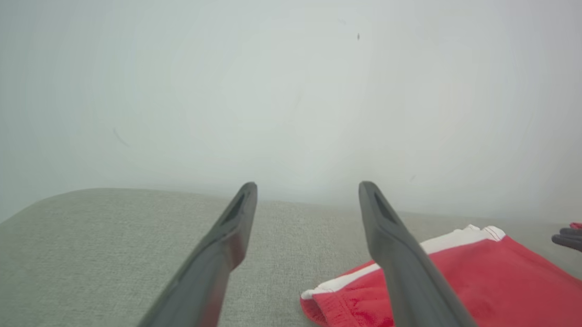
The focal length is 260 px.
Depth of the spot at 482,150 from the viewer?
52.1 centimeters

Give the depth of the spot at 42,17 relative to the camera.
39.4 centimeters

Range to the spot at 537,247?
34.5 centimeters

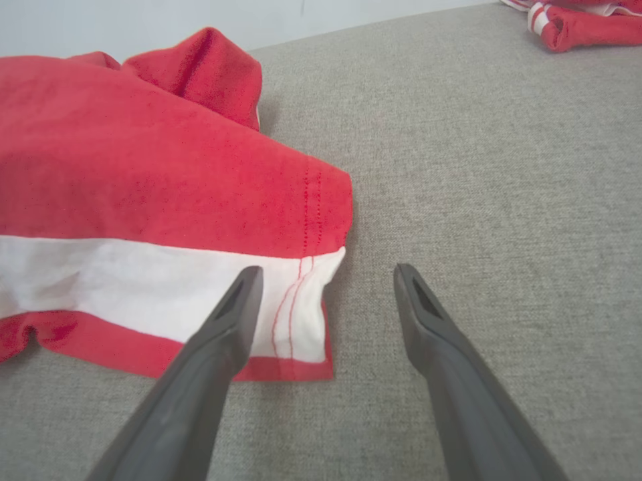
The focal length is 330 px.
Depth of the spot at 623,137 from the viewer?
14.2 centimeters

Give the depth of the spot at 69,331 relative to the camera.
14.6 centimeters

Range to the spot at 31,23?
54.4 centimeters

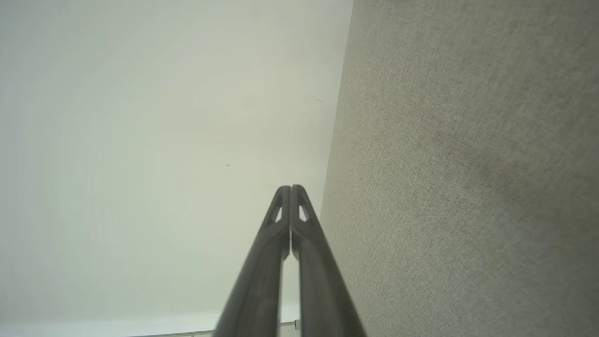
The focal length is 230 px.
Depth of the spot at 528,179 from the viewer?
10.9 centimeters

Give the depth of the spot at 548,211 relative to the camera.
10.0 centimeters

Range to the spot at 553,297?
9.7 centimeters

